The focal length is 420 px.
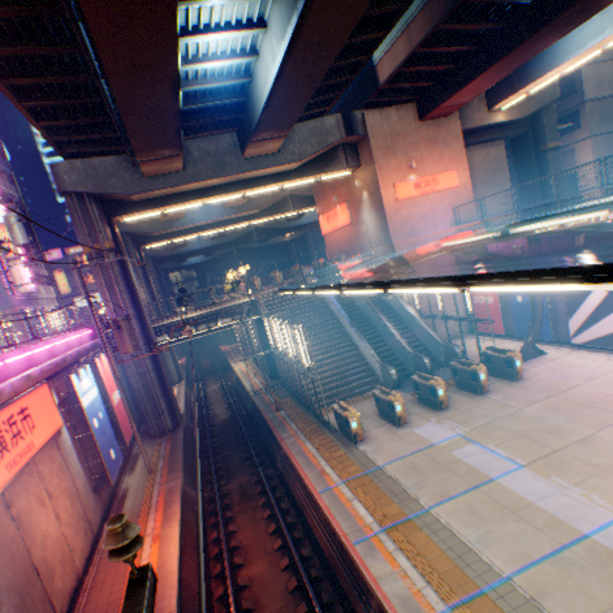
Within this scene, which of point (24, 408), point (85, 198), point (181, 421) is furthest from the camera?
point (181, 421)

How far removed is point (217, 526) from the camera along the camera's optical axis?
15.1 metres

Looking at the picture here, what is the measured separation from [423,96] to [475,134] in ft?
21.2

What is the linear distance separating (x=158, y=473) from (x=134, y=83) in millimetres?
15236

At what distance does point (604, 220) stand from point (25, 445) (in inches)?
545

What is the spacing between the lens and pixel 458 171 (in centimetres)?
2767

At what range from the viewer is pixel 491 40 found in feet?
66.4

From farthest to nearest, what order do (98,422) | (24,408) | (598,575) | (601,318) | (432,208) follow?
1. (432,208)
2. (601,318)
3. (98,422)
4. (24,408)
5. (598,575)

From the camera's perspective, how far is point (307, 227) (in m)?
64.2

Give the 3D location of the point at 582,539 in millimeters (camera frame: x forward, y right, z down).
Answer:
(8611, 6088, 5152)

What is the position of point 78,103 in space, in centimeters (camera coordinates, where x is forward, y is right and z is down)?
(1666, -856, -753)

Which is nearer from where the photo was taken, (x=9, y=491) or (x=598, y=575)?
(x=598, y=575)

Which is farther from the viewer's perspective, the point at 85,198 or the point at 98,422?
the point at 85,198

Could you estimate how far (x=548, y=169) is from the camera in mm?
30844

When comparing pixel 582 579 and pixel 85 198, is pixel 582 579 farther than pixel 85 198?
No

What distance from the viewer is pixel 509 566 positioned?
8392mm

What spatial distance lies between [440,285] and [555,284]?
1.86 meters

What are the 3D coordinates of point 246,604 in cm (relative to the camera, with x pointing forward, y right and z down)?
(1067, -163, 817)

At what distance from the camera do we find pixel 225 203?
118ft

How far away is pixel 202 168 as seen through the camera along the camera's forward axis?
2377 centimetres

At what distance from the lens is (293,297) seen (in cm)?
2837

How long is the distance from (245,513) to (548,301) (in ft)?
58.7

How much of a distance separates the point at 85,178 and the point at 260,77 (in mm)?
11048
